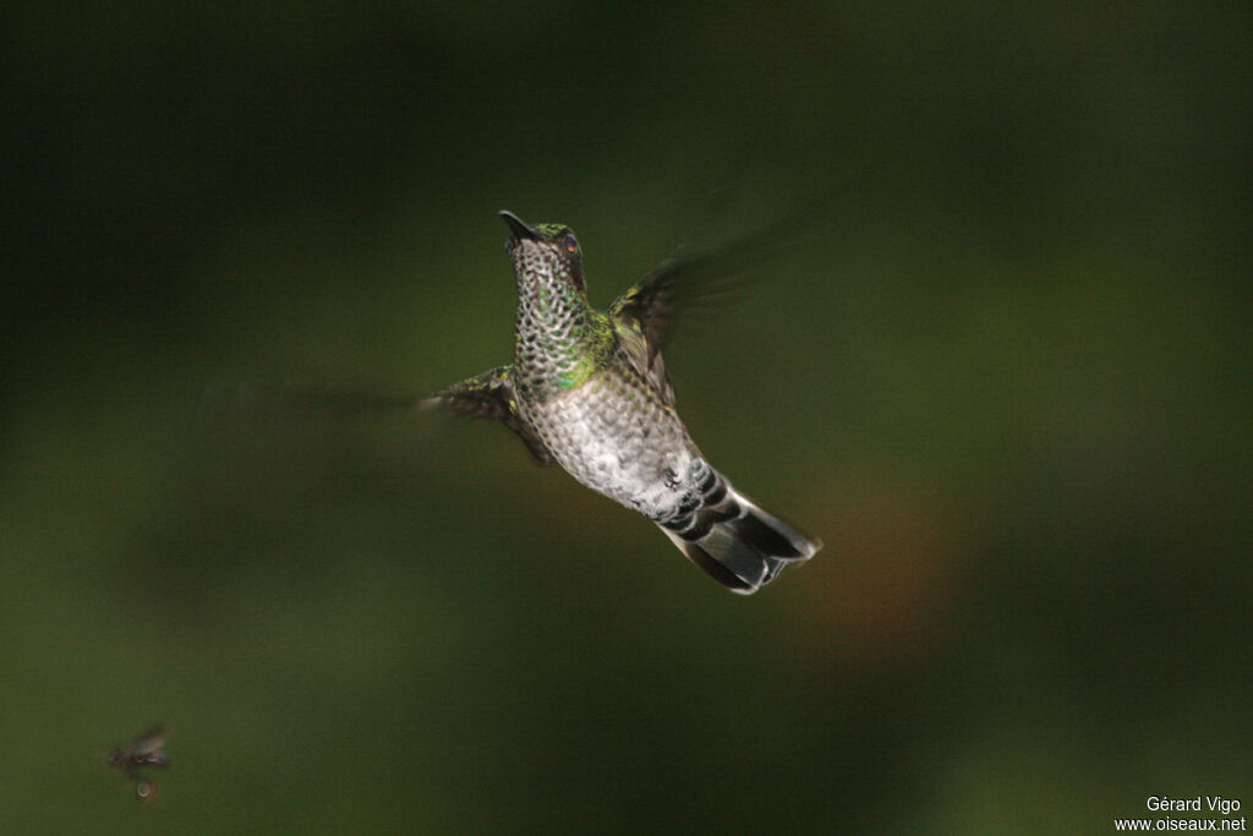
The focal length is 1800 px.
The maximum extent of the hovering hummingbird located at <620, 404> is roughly 107 mm.
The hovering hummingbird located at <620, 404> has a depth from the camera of 419 mm.
